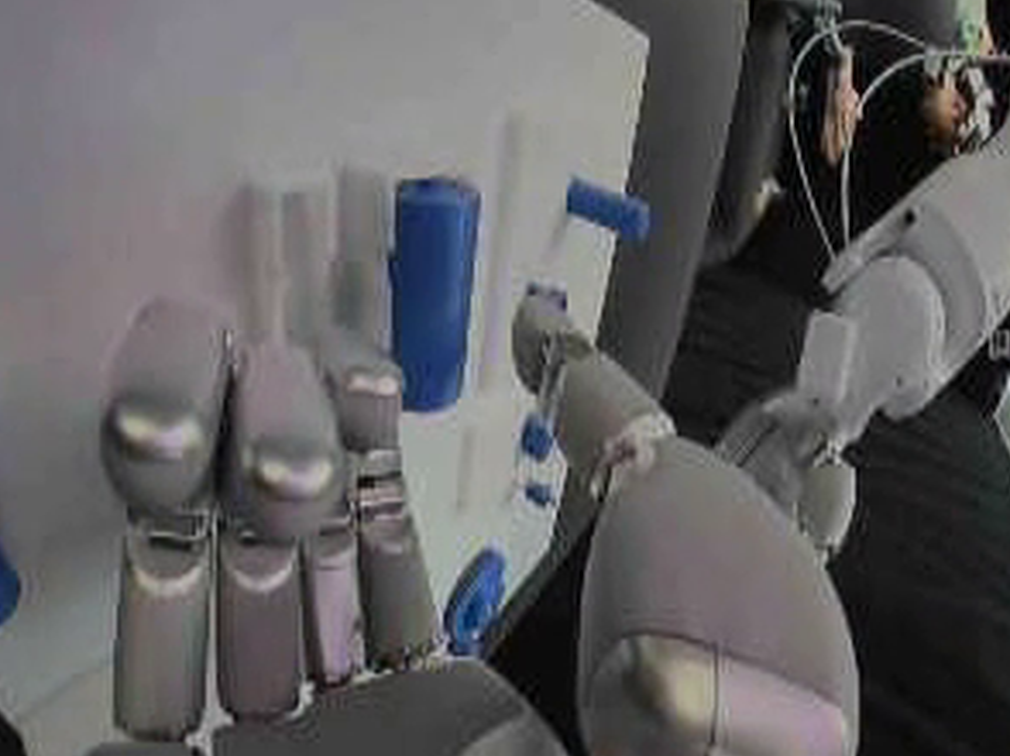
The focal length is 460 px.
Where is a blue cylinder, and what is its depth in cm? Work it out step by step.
Position in the image: (434, 286)
Opposite edges: (394, 292), (473, 298)
Apparent span = √((473 - 394)² + (298 - 292)²) = 79 px
Physical span ≈ 2.5 cm
Depth = focal length × physical span / apparent span = 460 × 2.5 / 79 = 14.6 cm
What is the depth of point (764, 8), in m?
0.954
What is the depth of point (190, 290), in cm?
10.9
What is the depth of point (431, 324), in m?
0.142
